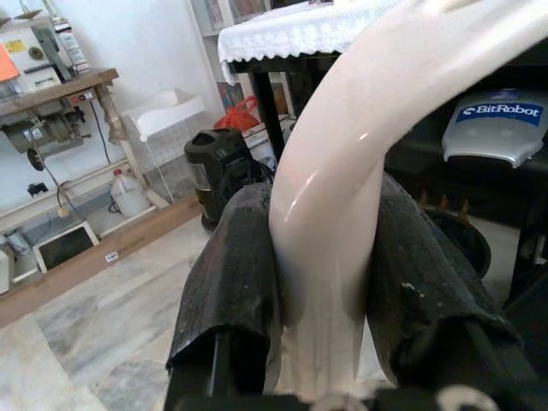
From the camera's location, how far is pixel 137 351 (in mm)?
1076

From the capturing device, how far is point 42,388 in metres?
1.048

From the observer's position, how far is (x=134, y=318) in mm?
1198

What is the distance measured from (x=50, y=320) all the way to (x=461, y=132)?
148.6cm

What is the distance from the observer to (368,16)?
2.758 ft

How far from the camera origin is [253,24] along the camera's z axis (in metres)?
1.154

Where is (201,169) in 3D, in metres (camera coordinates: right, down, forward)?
(-0.271, -0.112, 1.323)

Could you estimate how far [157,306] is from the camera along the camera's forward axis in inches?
47.93

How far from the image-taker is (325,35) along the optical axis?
3.144ft

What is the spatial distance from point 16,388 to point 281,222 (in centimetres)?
140.6

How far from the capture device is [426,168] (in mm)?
839

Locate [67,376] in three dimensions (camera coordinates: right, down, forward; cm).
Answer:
(-63.0, 54.3, 106.3)

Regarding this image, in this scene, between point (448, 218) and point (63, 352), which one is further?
point (63, 352)

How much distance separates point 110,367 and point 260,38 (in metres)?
1.143

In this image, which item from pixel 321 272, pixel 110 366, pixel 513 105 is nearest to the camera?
pixel 321 272

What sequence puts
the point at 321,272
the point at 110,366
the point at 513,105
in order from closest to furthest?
1. the point at 321,272
2. the point at 513,105
3. the point at 110,366

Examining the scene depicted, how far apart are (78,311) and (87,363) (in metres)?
0.278

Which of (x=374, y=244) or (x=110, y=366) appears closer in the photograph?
(x=374, y=244)

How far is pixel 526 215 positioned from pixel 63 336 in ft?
4.748

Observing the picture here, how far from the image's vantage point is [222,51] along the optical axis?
4.292ft

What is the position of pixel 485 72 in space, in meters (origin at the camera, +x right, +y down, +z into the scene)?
(0.043, -0.026, 0.071)

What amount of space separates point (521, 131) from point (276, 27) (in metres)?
0.732

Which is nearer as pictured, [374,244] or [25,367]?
[374,244]
